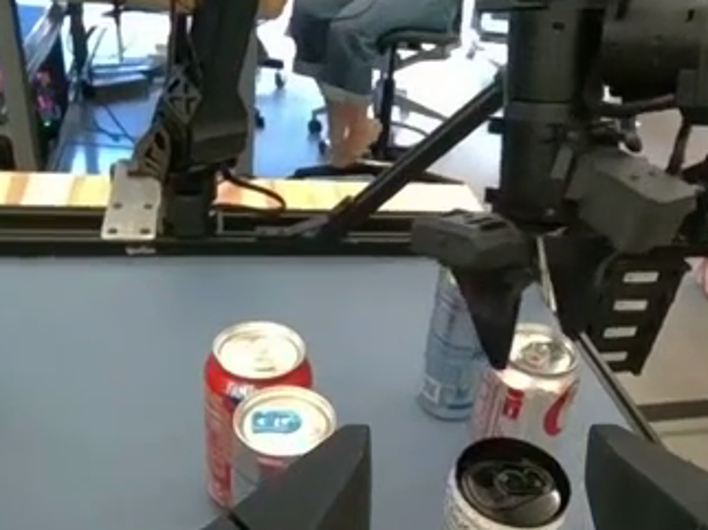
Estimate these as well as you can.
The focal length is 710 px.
Which direction, left or right, would you tug the red-and-white can seen at column 526, row 390 to get it farther from the middle of the image?
A: left B: right
Answer: B
Which direction in the camera image, left or right, would you advise sending the gripper so it ends up nearer the red-and-white can seen at column 526, row 390?
A: right B: left
Answer: A
